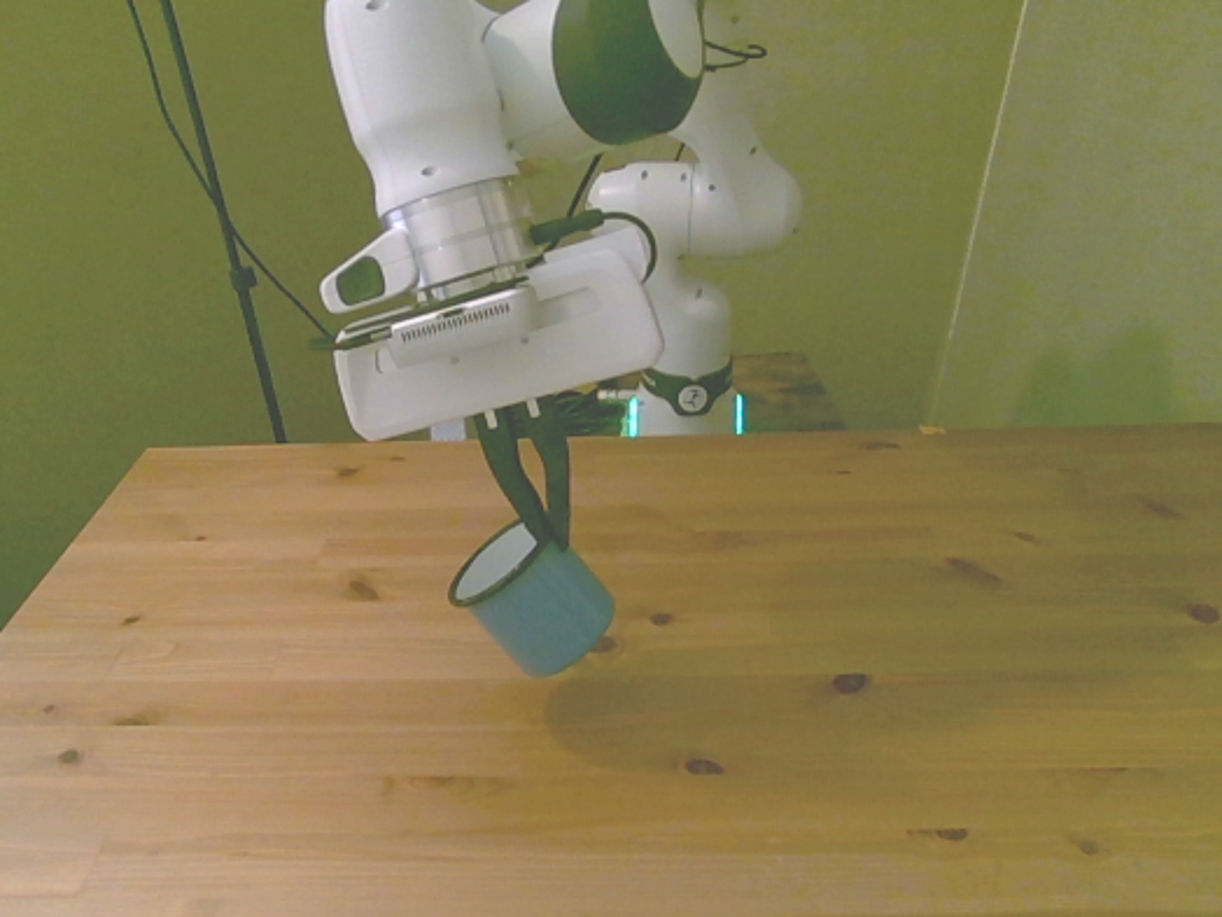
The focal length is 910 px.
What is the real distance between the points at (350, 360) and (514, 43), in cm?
20.6
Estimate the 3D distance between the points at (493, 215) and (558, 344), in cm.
8.1
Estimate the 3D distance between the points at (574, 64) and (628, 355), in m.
0.161
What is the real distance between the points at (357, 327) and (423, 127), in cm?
12.0
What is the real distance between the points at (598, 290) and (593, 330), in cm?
2.3
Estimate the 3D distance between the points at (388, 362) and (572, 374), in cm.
11.4
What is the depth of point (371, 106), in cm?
48.9
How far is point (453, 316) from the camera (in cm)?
54.0
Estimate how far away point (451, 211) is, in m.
0.497
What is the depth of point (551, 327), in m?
0.533
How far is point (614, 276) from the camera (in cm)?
51.8
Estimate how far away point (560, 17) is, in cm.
50.3
